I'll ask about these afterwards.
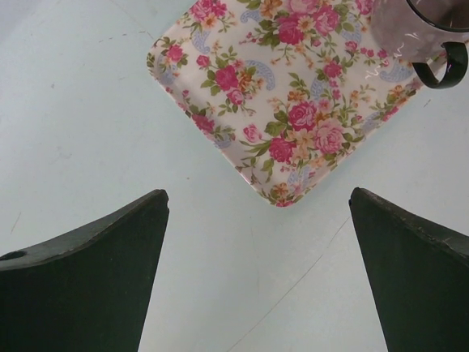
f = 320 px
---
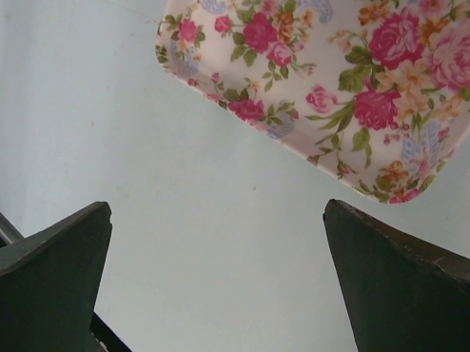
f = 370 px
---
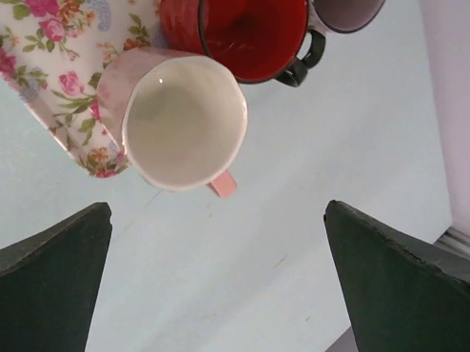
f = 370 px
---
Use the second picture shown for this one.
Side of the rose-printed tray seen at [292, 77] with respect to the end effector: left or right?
right
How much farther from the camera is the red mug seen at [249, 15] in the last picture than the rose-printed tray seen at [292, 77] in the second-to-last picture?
2.7 in
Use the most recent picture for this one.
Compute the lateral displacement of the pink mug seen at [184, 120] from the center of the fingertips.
left by 1.1 in
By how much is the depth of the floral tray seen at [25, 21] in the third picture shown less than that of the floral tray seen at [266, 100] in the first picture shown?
2.5 in
